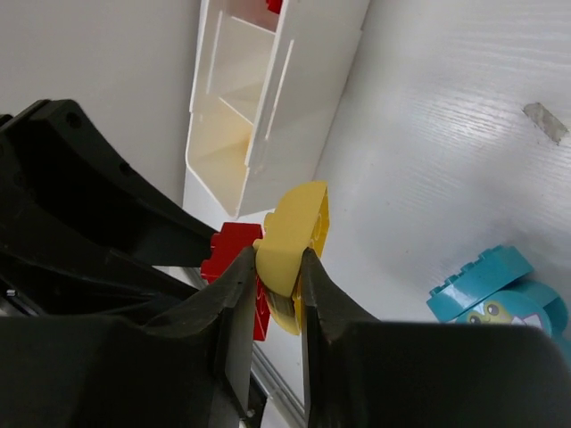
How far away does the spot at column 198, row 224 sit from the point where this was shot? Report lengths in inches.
7 inches.

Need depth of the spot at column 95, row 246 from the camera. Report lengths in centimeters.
15 centimeters.

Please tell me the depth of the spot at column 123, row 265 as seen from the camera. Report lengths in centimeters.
15 centimeters.

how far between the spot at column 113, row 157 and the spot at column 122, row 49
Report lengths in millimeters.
478 millimeters.

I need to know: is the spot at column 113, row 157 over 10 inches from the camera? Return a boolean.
False

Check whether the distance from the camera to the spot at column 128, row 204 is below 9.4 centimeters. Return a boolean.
False

